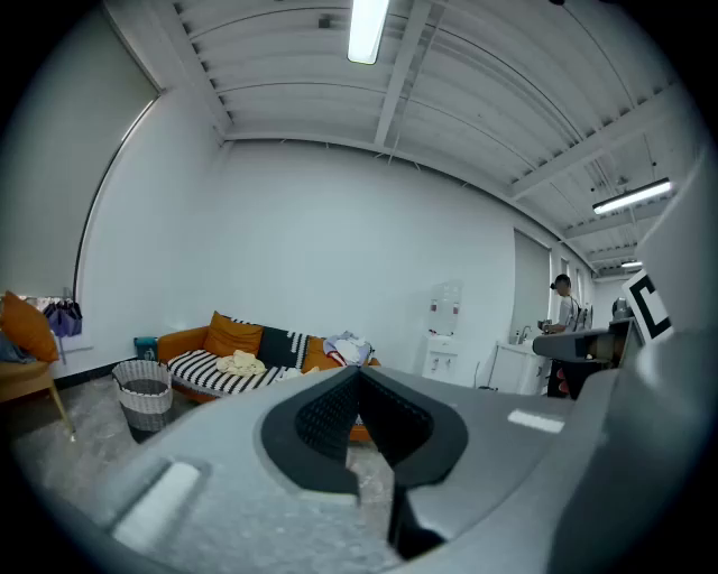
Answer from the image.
From where the picture was taken, the spot at pixel x=353, y=343 is about 138 cm away.
The distance between the camera and the spot at pixel x=236, y=232 comes out to 150 cm.
The distance between the camera and the spot at pixel x=235, y=196 comes out to 152 cm.
From the lens, the spot at pixel x=233, y=244 is about 148 cm away.
The scene depth at the spot at pixel x=374, y=381 is 9 cm.
Between the spot at pixel x=427, y=249 and the spot at pixel x=236, y=232, the distance is 202 cm.
